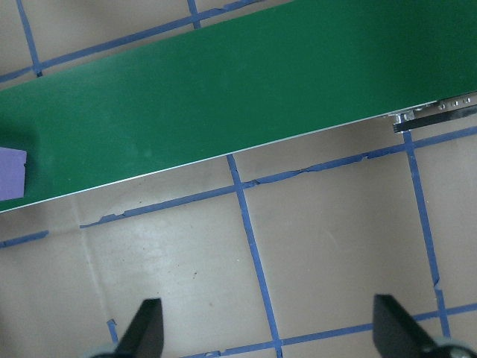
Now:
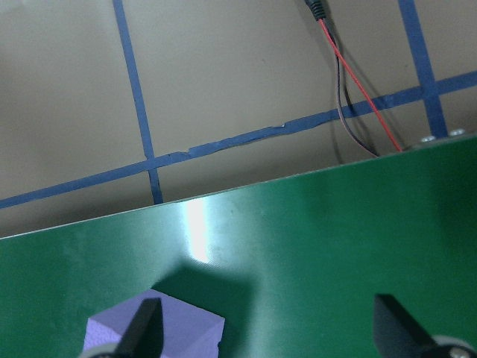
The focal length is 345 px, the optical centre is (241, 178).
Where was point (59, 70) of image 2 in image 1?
out of view
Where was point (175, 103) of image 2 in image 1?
out of view
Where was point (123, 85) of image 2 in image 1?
out of view
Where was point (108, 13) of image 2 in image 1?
out of view
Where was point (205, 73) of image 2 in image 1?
out of view
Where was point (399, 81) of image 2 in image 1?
out of view
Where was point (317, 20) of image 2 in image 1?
out of view
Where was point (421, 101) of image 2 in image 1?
out of view
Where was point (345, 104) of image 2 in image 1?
out of view
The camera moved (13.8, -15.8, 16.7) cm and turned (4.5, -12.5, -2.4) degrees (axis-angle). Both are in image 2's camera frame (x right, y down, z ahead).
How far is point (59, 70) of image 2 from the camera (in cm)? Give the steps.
Match in image 1: out of view, so can't triangulate
Depth by eye ≈ 36.1 cm
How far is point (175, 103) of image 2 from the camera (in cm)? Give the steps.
Match in image 1: out of view, so can't triangulate
Depth by eye ≈ 31.5 cm
